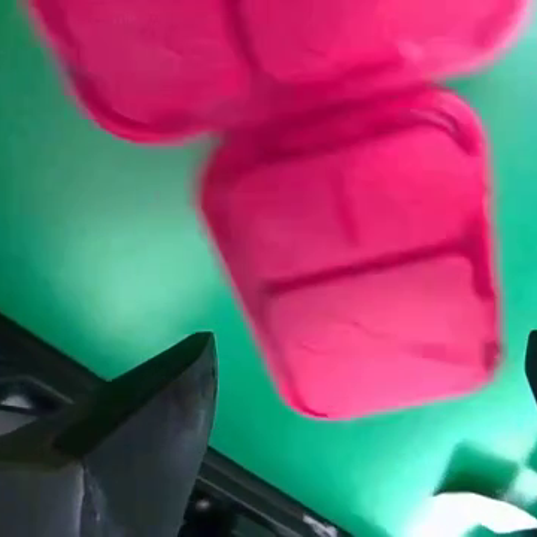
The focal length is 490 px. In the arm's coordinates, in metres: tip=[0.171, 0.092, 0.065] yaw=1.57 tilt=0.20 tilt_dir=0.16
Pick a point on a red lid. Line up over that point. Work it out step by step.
Red lid: at (337, 246)
Going straight down, the gripper lands at: (378, 354)
Offset right in the picture ≈ -0.010 m
Offset up in the picture ≈ 0.033 m
Picture right, in the arm's axes = (cos(yaw), sin(yaw)) = (cos(1.57), sin(1.57)) = (0.001, 1.000)
Picture up, in the arm's axes = (-sin(yaw), cos(yaw)) = (-1.000, 0.001)
Move = offset right × picture right + offset up × picture up = -0.010 × (0.001, 1.000) + 0.033 × (-1.000, 0.001) = (-0.033, -0.010) m
New position = tip + move = (0.171, 0.092) + (-0.033, -0.010) = (0.138, 0.082) m
Length of the move = √((-0.033)² + (-0.010)²) = 0.034 m
Lined up already (within 0.02 m)? 0.034 ≥ 0.02, so no
